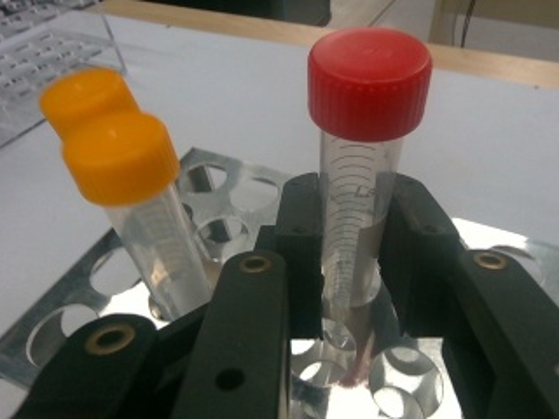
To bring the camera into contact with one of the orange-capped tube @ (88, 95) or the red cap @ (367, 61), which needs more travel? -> the orange-capped tube
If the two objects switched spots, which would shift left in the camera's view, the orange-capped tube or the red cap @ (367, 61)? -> the red cap
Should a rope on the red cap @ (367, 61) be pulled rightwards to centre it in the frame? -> no
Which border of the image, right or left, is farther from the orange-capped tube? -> right
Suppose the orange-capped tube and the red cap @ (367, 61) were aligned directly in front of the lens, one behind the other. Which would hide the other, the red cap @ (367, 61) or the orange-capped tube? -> the red cap
